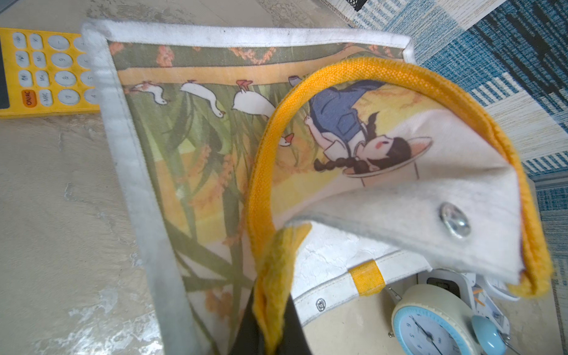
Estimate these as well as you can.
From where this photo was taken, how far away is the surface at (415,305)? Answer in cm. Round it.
27 cm.
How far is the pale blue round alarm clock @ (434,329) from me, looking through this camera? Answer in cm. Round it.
26 cm.
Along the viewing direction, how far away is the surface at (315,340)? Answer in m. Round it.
0.25 m.
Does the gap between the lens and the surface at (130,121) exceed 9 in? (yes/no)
No.
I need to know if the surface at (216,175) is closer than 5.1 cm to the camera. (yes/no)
No.
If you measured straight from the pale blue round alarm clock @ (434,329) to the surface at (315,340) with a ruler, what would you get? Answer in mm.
147 mm.
